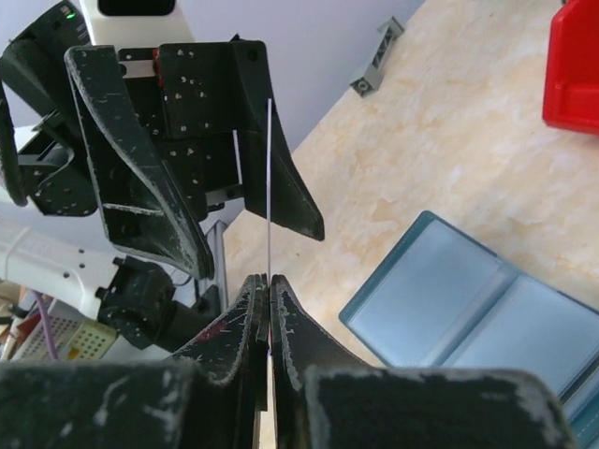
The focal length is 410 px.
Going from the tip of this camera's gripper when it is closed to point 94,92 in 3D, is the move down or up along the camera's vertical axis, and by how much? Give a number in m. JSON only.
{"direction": "up", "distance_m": 0.082}

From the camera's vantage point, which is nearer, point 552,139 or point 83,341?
point 552,139

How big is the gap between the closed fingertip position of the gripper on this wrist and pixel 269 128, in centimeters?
9.8

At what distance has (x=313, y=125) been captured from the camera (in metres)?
0.74

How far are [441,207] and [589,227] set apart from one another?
0.12 meters

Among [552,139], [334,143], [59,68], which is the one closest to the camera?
[59,68]

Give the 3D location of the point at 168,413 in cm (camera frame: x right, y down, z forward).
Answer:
(-1.0, 1.5, 3.1)

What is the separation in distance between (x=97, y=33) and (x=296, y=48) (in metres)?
0.52

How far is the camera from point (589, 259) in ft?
0.78

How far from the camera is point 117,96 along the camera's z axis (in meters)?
0.19

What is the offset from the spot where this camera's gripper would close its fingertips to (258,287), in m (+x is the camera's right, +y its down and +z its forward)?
(-0.001, -0.002, -0.026)

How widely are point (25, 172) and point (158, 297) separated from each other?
0.722ft

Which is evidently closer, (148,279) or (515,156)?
(515,156)

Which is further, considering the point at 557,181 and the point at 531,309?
the point at 557,181

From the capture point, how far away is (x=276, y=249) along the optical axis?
1.795 ft

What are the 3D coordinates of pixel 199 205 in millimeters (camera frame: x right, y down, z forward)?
(-60, -11, 239)

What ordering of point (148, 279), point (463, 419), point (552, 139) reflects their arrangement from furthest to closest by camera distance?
point (148, 279) > point (552, 139) > point (463, 419)

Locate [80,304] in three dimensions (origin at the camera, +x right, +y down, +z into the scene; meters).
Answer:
(-0.251, 0.091, 0.448)

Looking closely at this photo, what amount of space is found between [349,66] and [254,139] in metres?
0.54

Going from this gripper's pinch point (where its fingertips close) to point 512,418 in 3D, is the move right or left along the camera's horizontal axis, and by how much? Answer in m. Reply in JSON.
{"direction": "right", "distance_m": 0.028}

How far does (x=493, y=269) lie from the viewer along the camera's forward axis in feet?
0.85

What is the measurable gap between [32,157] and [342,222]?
0.30 meters

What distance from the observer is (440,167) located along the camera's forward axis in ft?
1.26

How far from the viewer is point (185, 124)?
226 mm

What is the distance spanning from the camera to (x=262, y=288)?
123 mm

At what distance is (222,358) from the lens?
0.243ft

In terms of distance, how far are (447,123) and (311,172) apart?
0.23 meters
